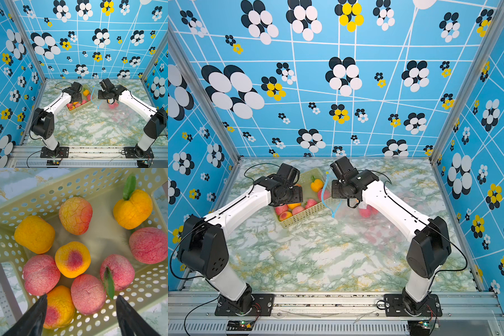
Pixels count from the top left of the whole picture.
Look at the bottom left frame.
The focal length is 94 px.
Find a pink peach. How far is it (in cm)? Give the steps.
Pixel: (86, 303)
Endpoints: (72, 301), (103, 286)
Apparent size = sqrt((103 - 72)**2 + (301 - 286)**2) = 34 px
Real size ~ 6.1 cm
Distance from the camera = focal length * real size / apparent size = 94 * 6.1 / 34 = 16.9 cm
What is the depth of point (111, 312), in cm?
15.1
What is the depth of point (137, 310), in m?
0.136
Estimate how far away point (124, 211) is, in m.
0.177
